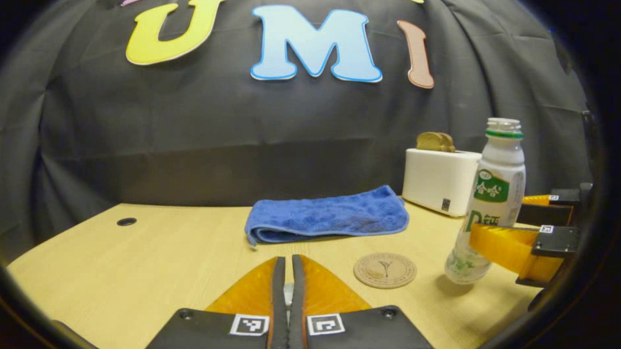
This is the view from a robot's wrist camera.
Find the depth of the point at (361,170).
594 millimeters.

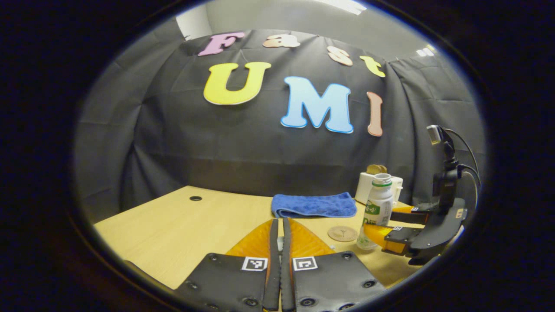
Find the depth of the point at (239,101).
590 millimeters.

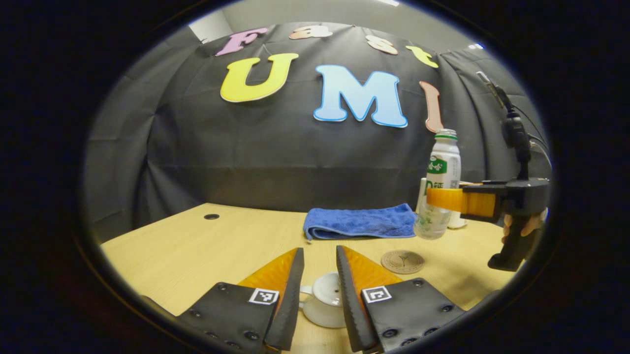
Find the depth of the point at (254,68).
509 millimeters.

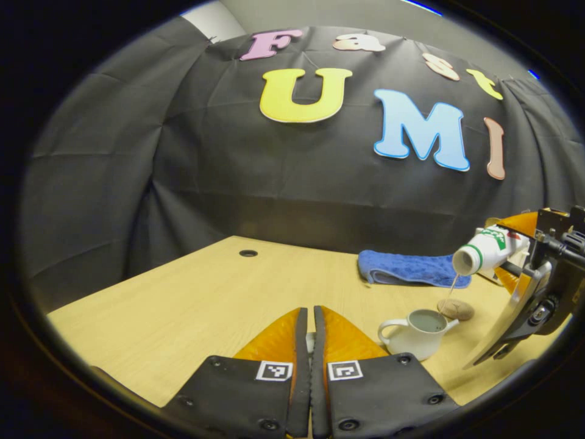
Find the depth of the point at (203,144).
634 millimeters.

